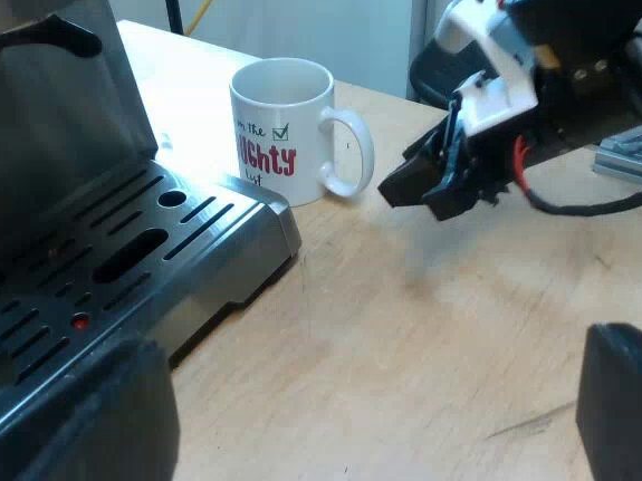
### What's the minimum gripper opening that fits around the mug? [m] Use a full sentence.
The physical width of the mug comes out to 0.104 m.

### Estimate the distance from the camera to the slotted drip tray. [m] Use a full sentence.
The slotted drip tray lies at roughly 0.439 m from the camera.

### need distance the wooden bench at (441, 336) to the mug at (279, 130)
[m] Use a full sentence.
Taking depth into account, the wooden bench and the mug are 0.193 m apart.

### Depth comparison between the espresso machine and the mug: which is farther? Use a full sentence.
When the espresso machine and the mug are compared by camera distance, the farther is the mug.

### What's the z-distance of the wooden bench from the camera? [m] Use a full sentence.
The range from the camera to the wooden bench is 0.443 m.

